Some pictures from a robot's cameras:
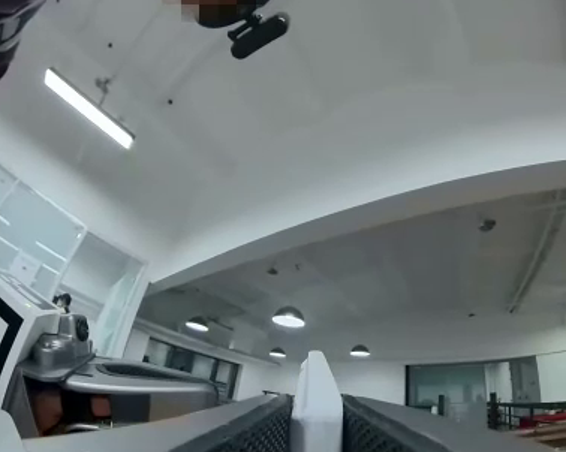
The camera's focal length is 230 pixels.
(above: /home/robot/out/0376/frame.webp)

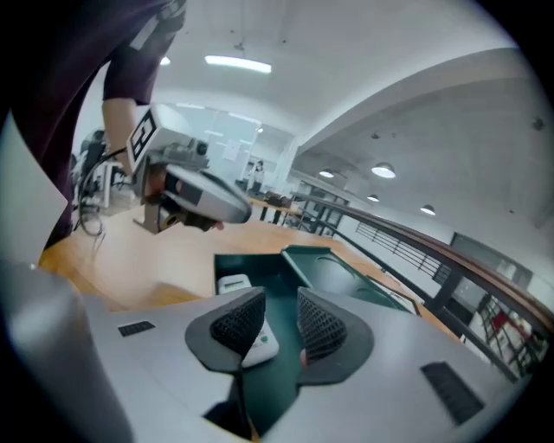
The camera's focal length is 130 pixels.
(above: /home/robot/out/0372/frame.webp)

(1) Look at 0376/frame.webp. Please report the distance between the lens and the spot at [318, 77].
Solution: 2.77 metres, roughly.
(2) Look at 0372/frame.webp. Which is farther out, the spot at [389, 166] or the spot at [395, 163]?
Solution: The spot at [395, 163] is further away.
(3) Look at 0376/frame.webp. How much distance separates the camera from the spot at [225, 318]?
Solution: Approximately 6.98 metres.
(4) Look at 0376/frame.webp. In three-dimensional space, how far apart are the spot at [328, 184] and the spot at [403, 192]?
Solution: My estimate is 0.73 metres.
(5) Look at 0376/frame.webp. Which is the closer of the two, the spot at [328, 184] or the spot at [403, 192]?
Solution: Going with the spot at [403, 192].
